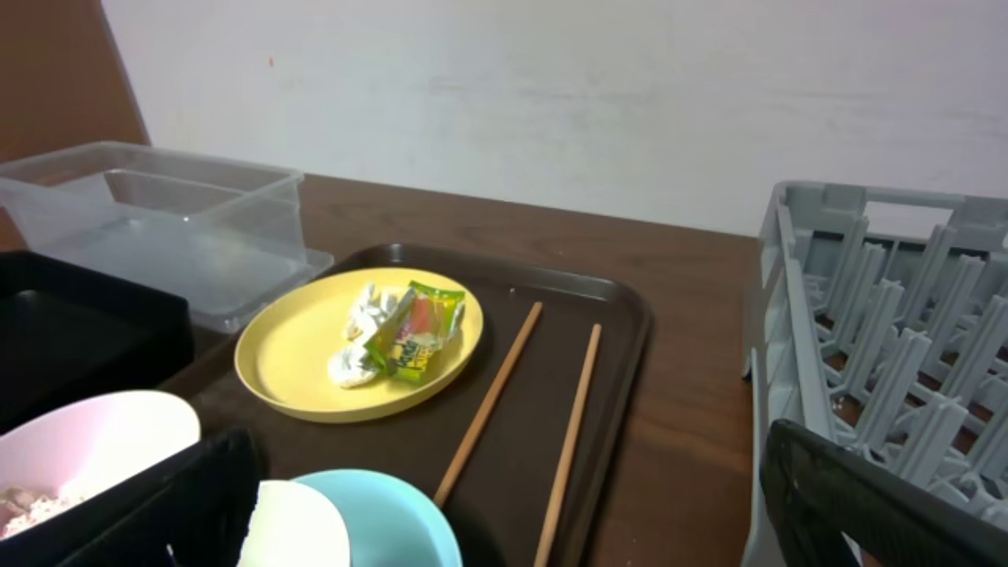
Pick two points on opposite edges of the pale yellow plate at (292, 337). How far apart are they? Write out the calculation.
Real size ≈ 18.1 cm
Edges: (236, 370), (482, 321)
Size in pixels = sqrt((482 - 236)^2 + (370 - 321)^2) = 251 px
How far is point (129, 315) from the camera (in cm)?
43.7
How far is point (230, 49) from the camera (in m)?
0.759
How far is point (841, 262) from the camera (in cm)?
43.5
